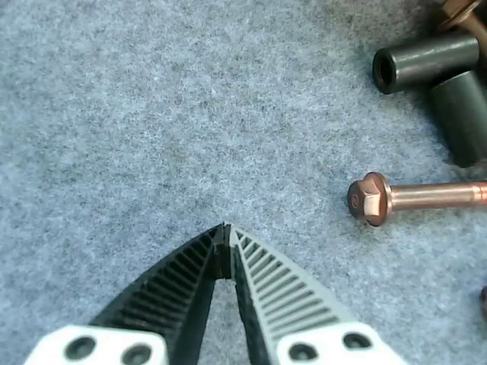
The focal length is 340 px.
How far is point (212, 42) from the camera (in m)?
0.139
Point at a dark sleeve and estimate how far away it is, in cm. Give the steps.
Location: (463, 115)
Endpoints: (448, 80), (483, 158)
Size in the image = sqrt((483 - 448)^2 + (158 - 80)^2) = 85 px
Physical size ≈ 3.1 cm
Distance from the camera = focal length * physical size / size in the image = 340 * 3.1 / 85 = 12.4 cm
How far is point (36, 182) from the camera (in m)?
0.132
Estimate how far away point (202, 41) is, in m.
0.139
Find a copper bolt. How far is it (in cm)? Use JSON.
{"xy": [415, 198], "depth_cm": 12.2}
